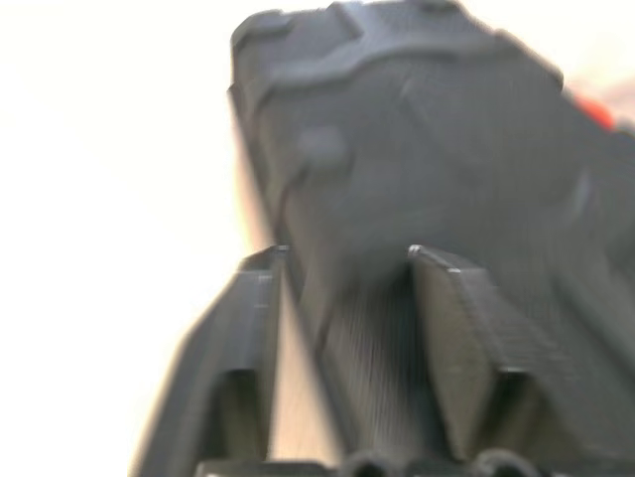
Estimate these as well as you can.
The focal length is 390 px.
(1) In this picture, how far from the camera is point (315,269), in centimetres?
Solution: 10.2 centimetres.
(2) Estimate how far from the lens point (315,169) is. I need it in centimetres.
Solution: 11.4 centimetres.
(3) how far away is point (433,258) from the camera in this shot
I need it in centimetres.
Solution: 8.7 centimetres.
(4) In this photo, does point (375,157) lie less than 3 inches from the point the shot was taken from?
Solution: Nope.
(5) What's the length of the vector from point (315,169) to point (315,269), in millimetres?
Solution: 30 millimetres.
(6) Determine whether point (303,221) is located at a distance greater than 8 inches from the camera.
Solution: Nope.
